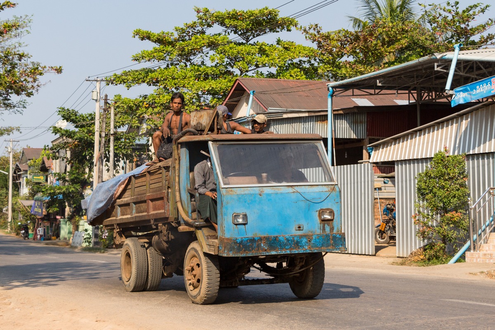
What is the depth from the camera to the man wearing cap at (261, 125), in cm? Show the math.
Edge pixels: (252, 133), (274, 133)
Actual size across the view ≈ 33.3 cm
Size in the image = 274 - 252 = 22 px
Focal length ≈ 620 px
Distance from the camera = focal length * actual size / size in the image = 620 * 33.3 / 22 = 938.5 cm
